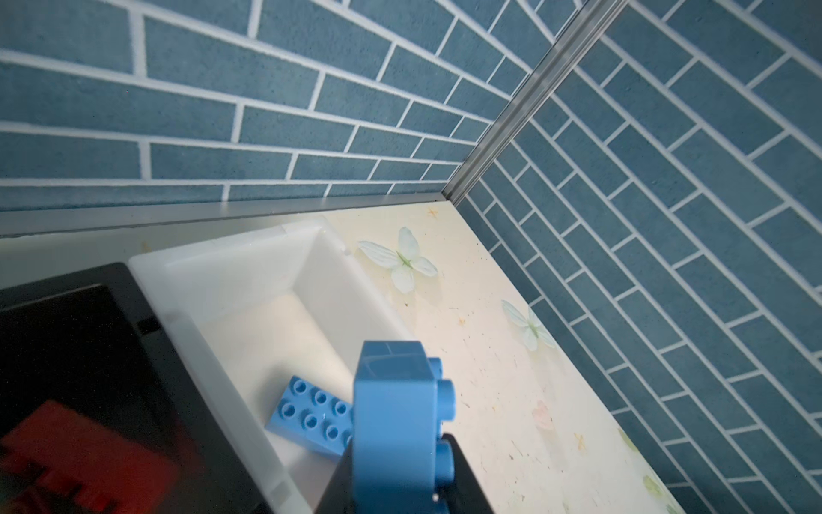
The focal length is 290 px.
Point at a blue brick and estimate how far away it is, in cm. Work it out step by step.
Location: (61, 163)
Edge pixels: (69, 178), (70, 137)
Size in the image = √((70 - 69)² + (178 - 137)²) = 41 px
Real size ≈ 2.9 cm
Distance = focal length · real size / size in the image = 290 · 2.9 / 41 = 20.5 cm
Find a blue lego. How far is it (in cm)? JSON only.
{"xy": [312, 416], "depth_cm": 19.2}
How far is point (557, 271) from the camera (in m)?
0.51
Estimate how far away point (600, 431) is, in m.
0.41
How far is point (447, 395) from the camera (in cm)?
7.3
